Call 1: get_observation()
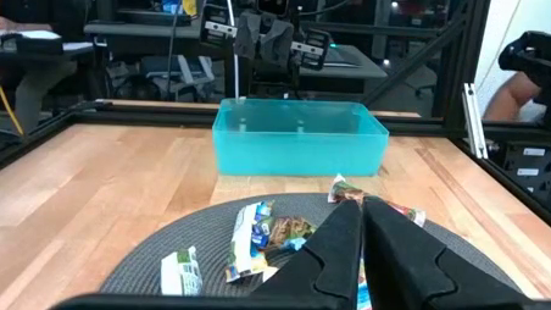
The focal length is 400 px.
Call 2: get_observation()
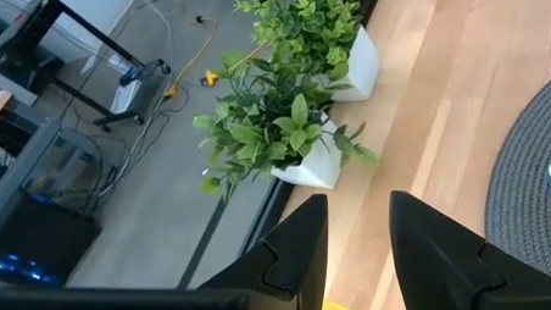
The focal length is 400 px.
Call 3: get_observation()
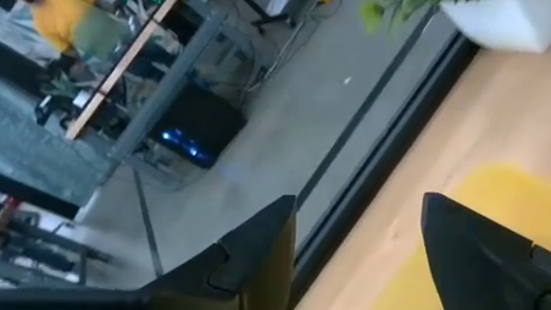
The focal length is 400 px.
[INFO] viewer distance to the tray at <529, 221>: 21.4 centimeters.
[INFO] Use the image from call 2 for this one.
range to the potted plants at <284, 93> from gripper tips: 28.5 centimeters.
